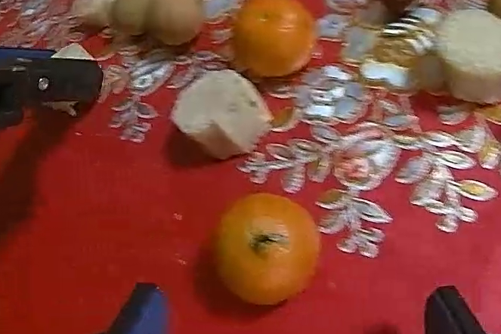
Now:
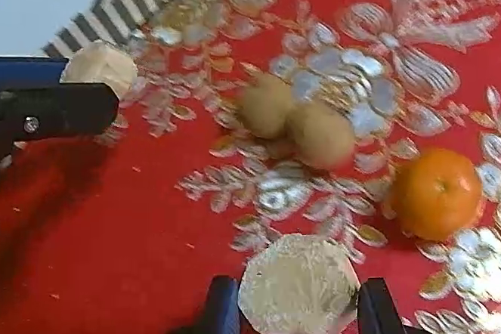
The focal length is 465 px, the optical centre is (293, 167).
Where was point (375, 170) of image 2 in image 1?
[226, 39]
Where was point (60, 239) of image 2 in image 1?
out of view
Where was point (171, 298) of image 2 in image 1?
[63, 180]
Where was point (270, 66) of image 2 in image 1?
out of view
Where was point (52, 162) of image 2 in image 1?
out of view
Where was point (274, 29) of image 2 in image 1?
out of view
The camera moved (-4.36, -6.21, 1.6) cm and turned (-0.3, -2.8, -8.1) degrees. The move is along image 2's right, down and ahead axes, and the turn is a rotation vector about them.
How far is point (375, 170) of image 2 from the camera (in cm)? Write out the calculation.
Match in image 1: (226, 39)
Lens distortion: small
Corrected for the turn = (226, 39) rotated by (0.3, 2.8, 8.1) degrees = (268, 30)
Shift in y = 30 - 170 = -140 px
Pixels from centre = 30 - 167 = -137 px
Depth = (focal length * move down - pixels from centre * move ahead) / shift = (465 * (-6.21) - (-137) * 1.6) / (-140) = (-2887.65 - (-219.2)) / (-140) = -2668.45 / (-140) = 19.1 cm
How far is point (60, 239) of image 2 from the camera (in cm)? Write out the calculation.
Match in image 1: out of view, so can't triangulate
Estimated depth ~ 20.1 cm
